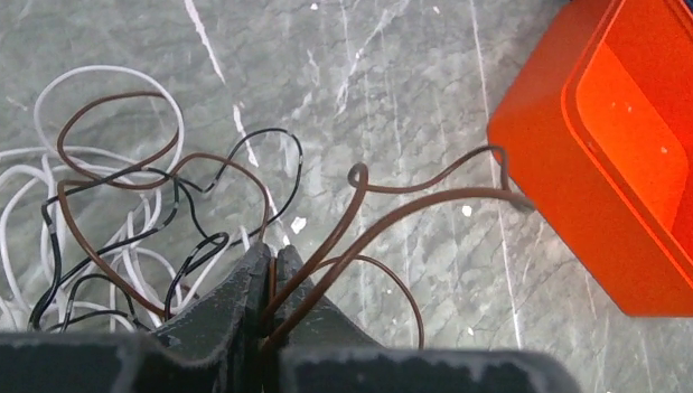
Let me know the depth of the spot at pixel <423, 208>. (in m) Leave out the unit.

0.275

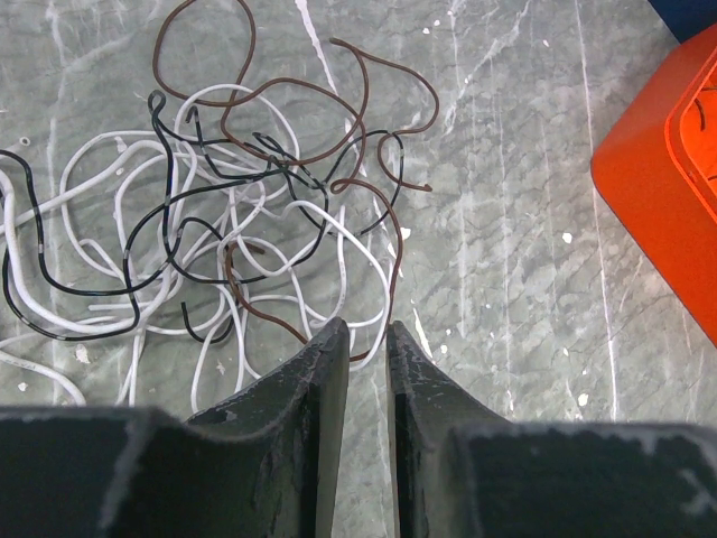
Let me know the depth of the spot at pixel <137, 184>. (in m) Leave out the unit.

0.198

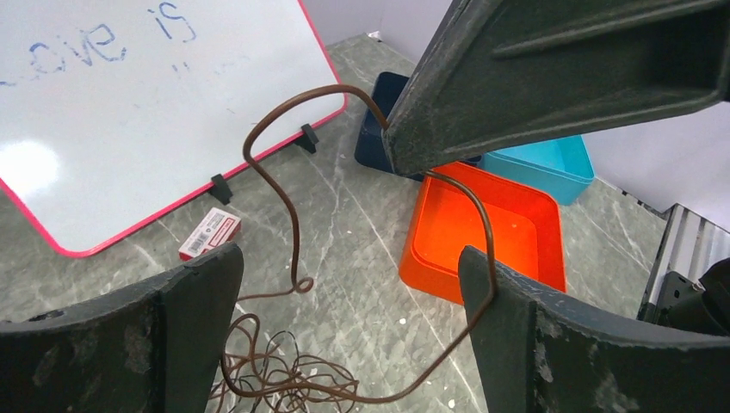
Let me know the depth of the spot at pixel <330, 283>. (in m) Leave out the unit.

0.428

